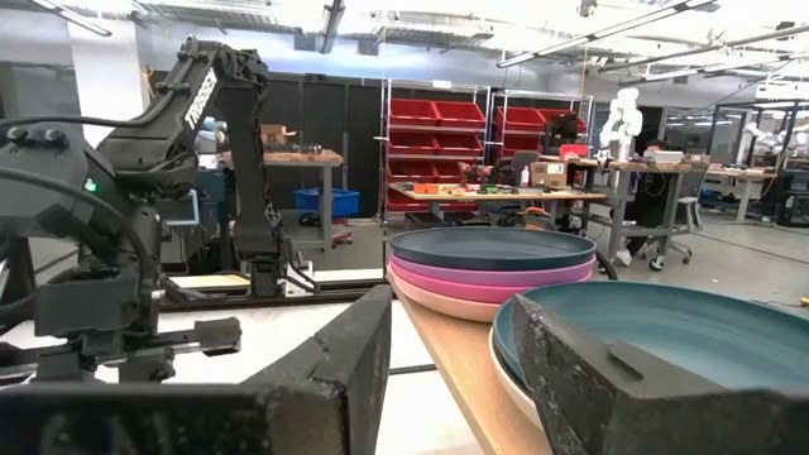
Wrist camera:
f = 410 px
How far off is the dark teal plate located at (735, 340) from the fingertips in each gripper direction? Tell me briefly.
Approximately 0.203m to the right, 0.104m down and 0.126m forward.
